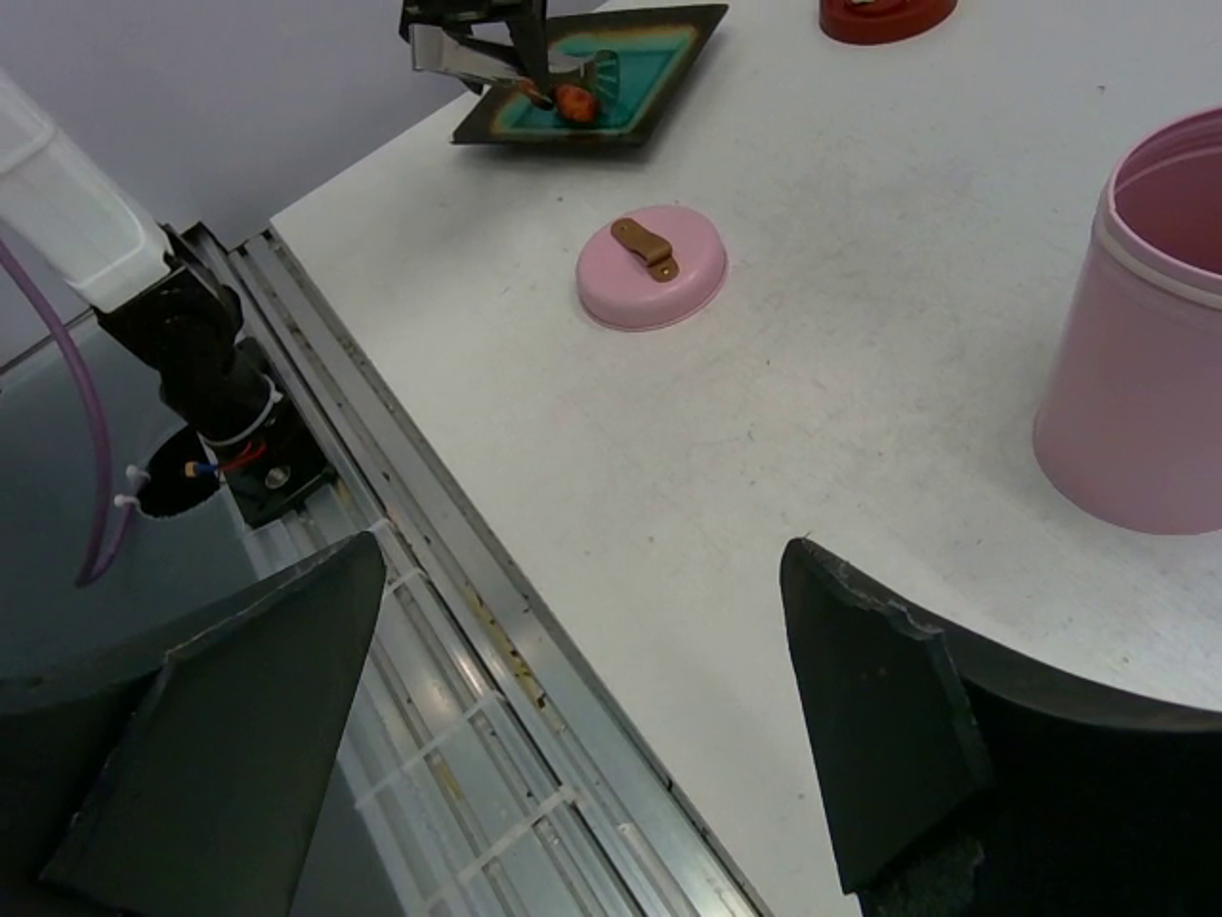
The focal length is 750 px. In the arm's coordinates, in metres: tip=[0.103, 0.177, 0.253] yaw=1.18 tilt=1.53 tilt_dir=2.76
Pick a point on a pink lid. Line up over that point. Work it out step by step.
Pink lid: pixel (652, 268)
Going straight down, the gripper lands at: (742, 812)
Error right in the image ≈ -0.023 m
Error up in the image ≈ 0.339 m
Image right, in the arm's axes = (cos(yaw), sin(yaw)) = (cos(1.18), sin(1.18)) = (0.381, 0.925)
Image up, in the arm's axes = (-sin(yaw), cos(yaw)) = (-0.925, 0.381)
Move = error right × image right + error up × image up = -0.023 × (0.381, 0.925) + 0.339 × (-0.925, 0.381) = (-0.322, 0.108) m
Target = tip + move = (0.103, 0.177) + (-0.322, 0.108) = (-0.219, 0.285) m
Length of the move = √((-0.322)² + 0.108²) = 0.340 m
Lined up before the move (within 0.02 m)? 0.340 ≥ 0.02, so no
